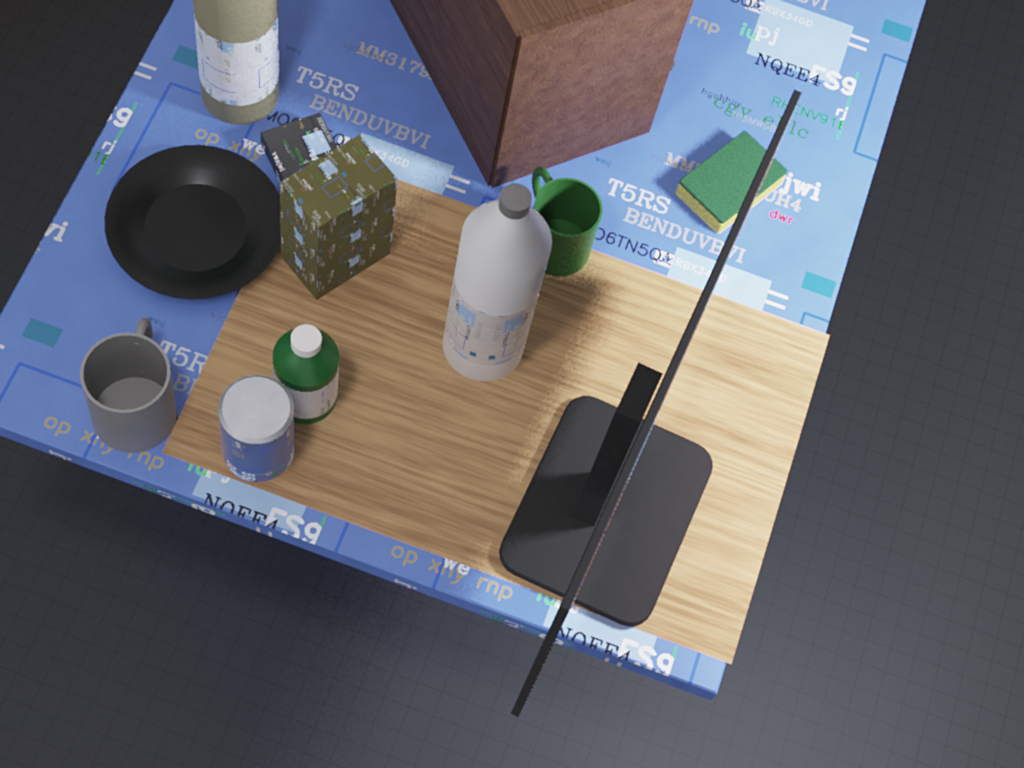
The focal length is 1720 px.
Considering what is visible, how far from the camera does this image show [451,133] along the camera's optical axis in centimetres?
198.1

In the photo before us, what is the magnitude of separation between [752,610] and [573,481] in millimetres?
872

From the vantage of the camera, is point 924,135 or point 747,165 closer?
point 747,165

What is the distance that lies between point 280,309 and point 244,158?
184mm

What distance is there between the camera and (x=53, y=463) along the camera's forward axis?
2562 millimetres

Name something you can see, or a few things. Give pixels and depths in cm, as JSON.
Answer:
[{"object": "bottle", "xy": [308, 371], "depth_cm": 171.6}]

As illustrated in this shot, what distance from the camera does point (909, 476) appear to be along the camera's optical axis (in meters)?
2.713

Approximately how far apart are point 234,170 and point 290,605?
0.821m

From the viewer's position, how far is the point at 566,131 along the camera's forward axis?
1916 millimetres

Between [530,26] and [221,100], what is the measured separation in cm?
40.0

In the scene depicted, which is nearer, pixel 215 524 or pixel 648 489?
pixel 648 489

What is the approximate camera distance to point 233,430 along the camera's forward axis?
167.9 centimetres

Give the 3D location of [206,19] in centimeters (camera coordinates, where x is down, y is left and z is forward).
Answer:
(-37.9, 31.7, 179.1)

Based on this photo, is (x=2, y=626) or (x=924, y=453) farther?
(x=924, y=453)

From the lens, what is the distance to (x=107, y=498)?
2.549 meters

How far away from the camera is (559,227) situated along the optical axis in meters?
1.940

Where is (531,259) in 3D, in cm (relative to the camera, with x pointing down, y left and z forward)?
(-11.8, -1.9, 164.0)

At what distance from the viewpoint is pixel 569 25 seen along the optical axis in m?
1.719
